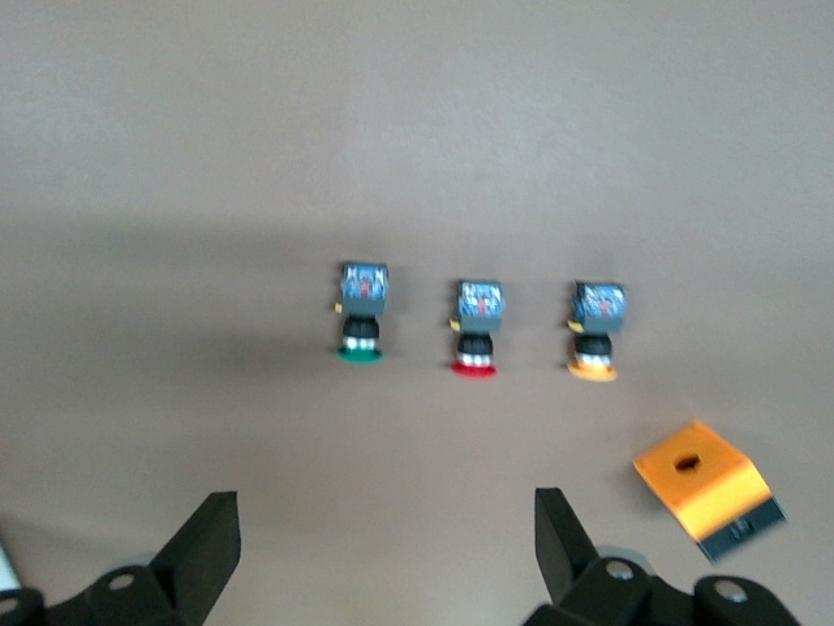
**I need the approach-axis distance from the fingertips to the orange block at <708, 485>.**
Roughly 0.217 m.

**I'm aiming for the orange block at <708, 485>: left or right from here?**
Right.

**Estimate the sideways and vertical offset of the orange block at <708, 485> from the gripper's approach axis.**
Right by 0.240 m / down by 0.101 m.

